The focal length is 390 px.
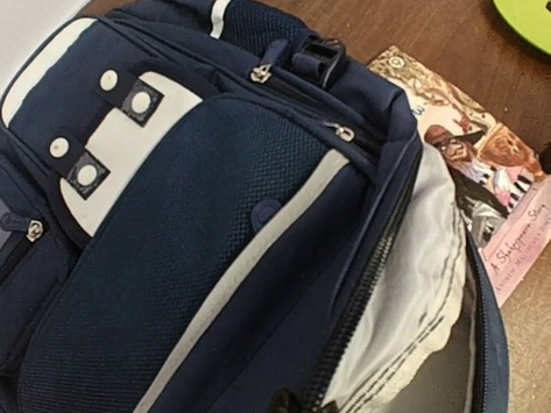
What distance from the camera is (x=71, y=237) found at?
0.225 meters

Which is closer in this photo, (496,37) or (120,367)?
(120,367)

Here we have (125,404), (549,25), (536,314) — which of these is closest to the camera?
(125,404)

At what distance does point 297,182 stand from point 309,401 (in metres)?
0.131

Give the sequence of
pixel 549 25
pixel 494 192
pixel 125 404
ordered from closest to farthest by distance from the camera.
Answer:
pixel 125 404 → pixel 494 192 → pixel 549 25

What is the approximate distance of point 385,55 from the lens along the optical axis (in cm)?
31.5

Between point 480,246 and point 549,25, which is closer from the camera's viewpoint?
point 480,246

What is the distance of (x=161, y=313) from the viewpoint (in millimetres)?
202

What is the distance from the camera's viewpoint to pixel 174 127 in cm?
23.0

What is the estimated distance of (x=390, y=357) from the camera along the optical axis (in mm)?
109

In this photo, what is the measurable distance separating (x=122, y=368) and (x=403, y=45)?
332 millimetres

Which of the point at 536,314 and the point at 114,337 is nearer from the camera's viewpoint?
the point at 114,337

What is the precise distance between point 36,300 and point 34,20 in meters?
0.364

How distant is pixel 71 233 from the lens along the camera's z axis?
225mm

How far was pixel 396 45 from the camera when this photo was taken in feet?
1.049

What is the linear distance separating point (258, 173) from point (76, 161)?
0.429ft

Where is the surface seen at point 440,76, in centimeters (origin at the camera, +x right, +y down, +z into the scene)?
(14.0, -11.2, 30.2)

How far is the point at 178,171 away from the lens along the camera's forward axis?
8.68 inches

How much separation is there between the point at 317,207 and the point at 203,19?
0.173 metres

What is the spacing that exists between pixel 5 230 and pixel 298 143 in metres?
0.208

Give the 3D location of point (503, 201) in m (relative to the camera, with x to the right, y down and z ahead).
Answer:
(0.165, -0.003, 0.251)

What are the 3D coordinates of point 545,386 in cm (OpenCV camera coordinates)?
(18.4, 12.6, 20.5)

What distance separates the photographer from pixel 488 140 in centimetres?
27.3
